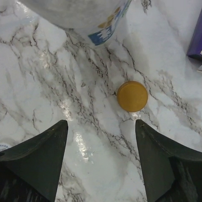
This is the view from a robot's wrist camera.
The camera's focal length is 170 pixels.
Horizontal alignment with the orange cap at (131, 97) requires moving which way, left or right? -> Right
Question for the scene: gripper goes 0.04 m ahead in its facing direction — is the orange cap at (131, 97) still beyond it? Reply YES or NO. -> YES
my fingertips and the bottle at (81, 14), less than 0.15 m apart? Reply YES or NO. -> YES
